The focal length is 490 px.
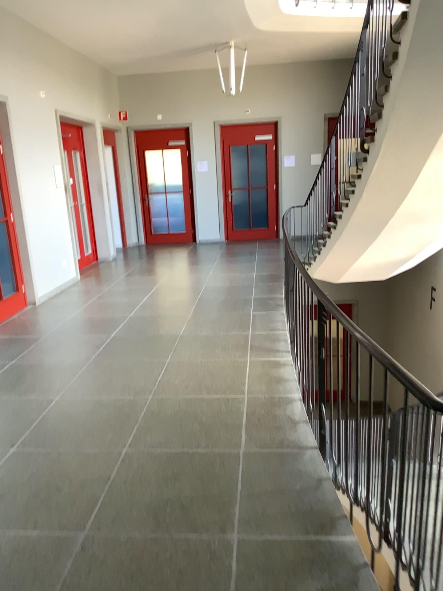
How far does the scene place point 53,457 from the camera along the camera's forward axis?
2.79 meters

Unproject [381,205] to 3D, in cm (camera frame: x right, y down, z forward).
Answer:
(156, -81, 477)

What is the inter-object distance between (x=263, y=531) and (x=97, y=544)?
0.73m

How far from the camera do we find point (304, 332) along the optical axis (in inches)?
130

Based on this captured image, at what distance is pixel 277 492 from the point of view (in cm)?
242

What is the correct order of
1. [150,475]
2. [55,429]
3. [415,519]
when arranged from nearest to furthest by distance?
1. [415,519]
2. [150,475]
3. [55,429]

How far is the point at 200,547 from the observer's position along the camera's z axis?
2.10m

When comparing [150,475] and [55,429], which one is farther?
[55,429]

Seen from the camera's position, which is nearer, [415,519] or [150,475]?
[415,519]

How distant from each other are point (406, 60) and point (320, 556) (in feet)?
9.49

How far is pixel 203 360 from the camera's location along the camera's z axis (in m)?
4.14

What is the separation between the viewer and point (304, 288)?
340 cm

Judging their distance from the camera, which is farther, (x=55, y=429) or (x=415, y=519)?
(x=55, y=429)

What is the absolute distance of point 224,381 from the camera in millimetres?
3736

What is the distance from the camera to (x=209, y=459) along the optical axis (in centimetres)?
271

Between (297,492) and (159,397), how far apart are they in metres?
1.37

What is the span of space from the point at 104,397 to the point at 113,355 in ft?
2.65

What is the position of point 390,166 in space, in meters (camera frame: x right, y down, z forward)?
(1.45, -1.05, 4.18)

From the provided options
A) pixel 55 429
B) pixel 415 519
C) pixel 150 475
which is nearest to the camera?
pixel 415 519

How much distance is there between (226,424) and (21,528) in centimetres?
129

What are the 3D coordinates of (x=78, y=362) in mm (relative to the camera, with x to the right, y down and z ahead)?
(-1210, 625, 4164)

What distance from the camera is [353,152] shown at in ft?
14.9

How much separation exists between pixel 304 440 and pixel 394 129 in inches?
95.4
